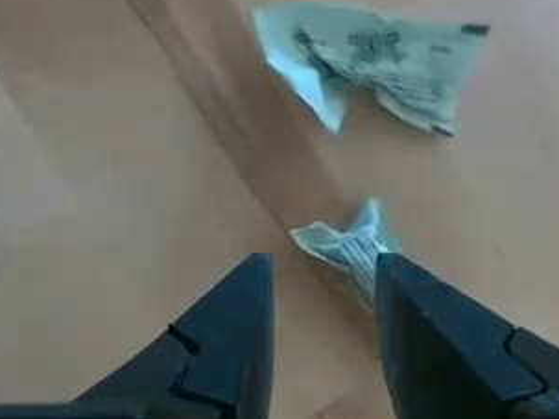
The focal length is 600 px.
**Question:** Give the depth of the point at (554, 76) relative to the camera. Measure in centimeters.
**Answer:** 16.1 cm.

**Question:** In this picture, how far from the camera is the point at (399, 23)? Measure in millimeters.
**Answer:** 144 mm.

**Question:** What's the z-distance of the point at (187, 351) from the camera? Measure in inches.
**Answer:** 2.7 in.

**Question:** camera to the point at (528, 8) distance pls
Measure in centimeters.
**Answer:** 15.9 cm.

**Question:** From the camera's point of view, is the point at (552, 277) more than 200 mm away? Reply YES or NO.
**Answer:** NO.

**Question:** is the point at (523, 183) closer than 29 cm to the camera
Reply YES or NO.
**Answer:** YES.

